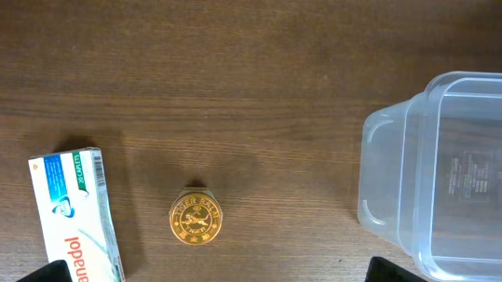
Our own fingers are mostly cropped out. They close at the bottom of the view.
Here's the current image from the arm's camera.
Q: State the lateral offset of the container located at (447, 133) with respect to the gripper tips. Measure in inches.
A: Right by 8.6 inches.
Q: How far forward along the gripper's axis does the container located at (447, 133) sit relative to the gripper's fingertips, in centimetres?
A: 20.6 centimetres.
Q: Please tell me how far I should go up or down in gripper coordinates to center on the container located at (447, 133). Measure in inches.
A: Down by 1.0 inches.
